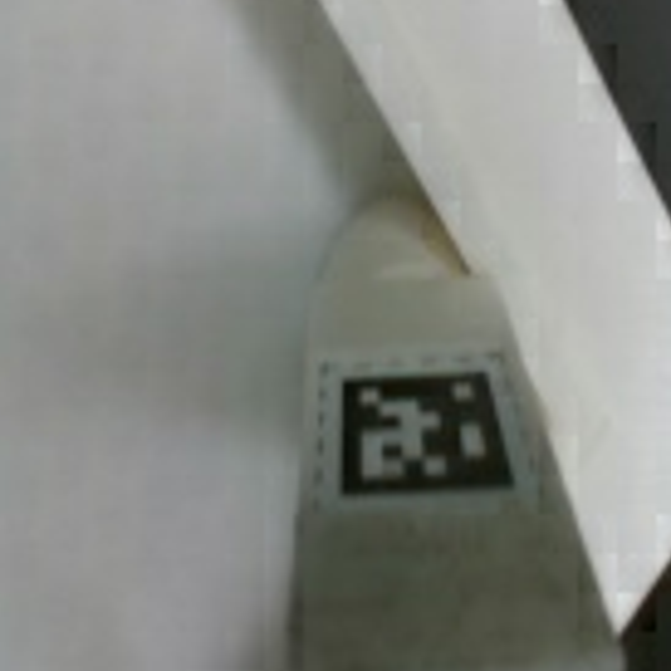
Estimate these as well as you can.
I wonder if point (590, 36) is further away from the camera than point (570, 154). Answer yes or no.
Yes.
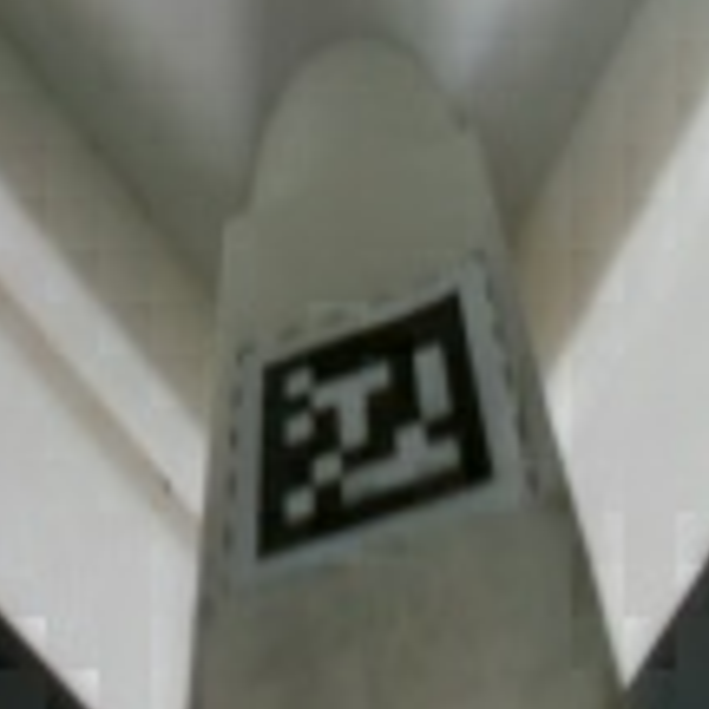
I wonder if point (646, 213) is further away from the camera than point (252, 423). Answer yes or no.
Yes.
